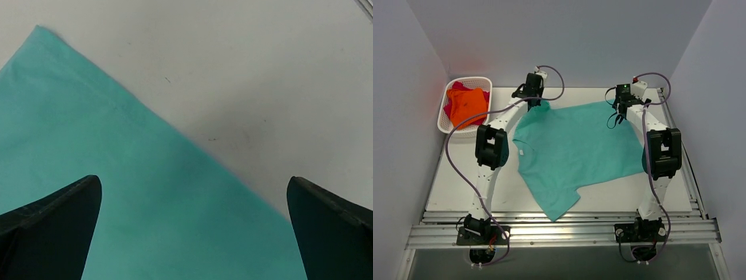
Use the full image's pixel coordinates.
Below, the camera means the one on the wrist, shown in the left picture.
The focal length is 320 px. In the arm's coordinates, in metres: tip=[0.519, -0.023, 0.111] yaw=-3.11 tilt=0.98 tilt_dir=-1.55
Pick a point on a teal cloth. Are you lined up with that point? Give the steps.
Teal cloth: pixel (148, 196)
Where the gripper would land if it went straight down: (187, 176)
Offset right in the image ≈ -0.030 m
Offset up in the image ≈ -0.015 m
Image right, in the arm's axes = (cos(yaw), sin(yaw)) = (cos(-3.11), sin(-3.11)) = (-1.000, -0.032)
Image up, in the arm's axes = (-sin(yaw), cos(yaw)) = (0.032, -1.000)
Move = offset right * image right + offset up * image up = -0.030 * (-1.000, -0.032) + (-0.015) * (0.032, -1.000) = (0.030, 0.016) m
New position = tip + move = (0.519, -0.023) + (0.030, 0.016) = (0.549, -0.007) m
Distance to move = sqrt(0.030^2 + 0.016^2) = 0.034 m
Lined up (within 0.02 m)? 0.034 >= 0.02, so no
